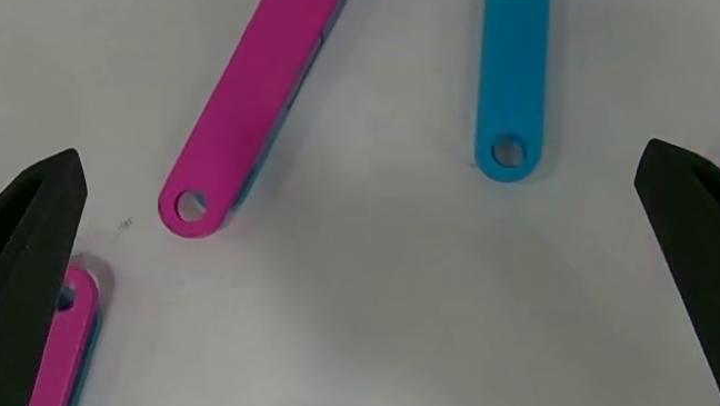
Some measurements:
Q1. Give me the range from the camera to the point at (x=103, y=67). Answer in cm. Just the number.
A1. 22.2

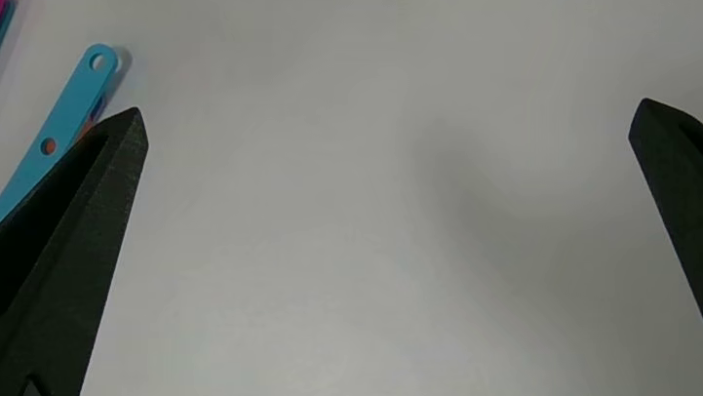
Q2. Give me the range from the camera to the point at (x=226, y=11). Answer in cm. Just the number.
A2. 32.2

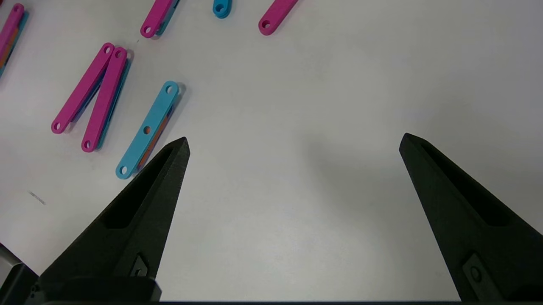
Q3. Give me the range from the camera to the point at (x=514, y=40). Answer in cm. Just the number.
A3. 22.5

